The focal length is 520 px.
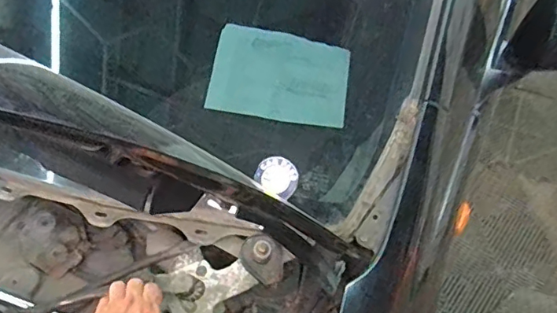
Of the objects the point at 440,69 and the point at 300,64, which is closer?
the point at 440,69

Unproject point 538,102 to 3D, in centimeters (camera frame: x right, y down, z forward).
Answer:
(102.8, -21.1, 216.7)

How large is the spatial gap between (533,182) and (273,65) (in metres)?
1.453

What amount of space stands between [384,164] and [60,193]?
47.3cm

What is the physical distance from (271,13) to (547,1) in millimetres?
1152

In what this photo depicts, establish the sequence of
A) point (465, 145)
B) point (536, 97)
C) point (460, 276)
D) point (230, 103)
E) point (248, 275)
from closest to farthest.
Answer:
point (248, 275) → point (230, 103) → point (465, 145) → point (460, 276) → point (536, 97)

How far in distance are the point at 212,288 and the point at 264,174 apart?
171mm

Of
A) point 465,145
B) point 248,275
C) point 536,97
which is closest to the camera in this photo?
point 248,275

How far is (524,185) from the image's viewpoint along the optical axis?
1934 millimetres

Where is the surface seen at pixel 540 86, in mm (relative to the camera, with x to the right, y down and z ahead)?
(1075, -286, 2250)

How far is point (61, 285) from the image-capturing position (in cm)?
73.3

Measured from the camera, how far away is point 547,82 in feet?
7.418

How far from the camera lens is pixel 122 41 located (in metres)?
2.311

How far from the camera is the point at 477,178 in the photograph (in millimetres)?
1926

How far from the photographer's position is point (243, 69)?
2.742 ft

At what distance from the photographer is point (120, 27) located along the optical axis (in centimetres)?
230.5

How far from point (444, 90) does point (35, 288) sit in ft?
2.117

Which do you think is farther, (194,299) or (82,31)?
(82,31)

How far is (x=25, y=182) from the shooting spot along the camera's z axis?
2.480 feet

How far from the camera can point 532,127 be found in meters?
2.086

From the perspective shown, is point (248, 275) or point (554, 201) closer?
point (248, 275)

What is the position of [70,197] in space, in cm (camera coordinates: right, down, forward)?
(-31.1, 6.0, 74.5)

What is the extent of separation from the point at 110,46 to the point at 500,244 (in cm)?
178.2
